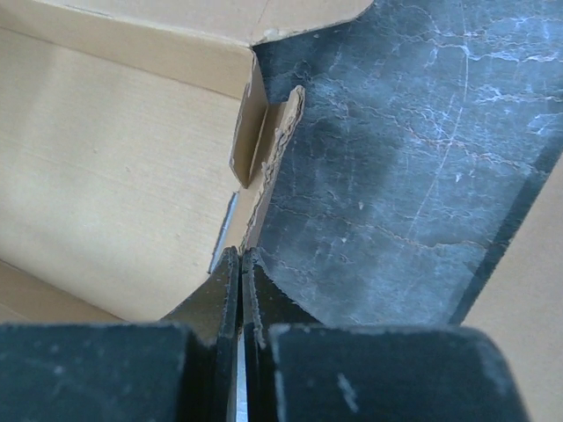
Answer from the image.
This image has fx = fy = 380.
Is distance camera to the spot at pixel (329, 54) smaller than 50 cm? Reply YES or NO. YES
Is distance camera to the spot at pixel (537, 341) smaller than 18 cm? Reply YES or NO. NO
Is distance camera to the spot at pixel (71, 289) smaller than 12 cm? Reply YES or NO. NO
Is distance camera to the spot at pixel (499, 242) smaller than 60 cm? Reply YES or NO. YES
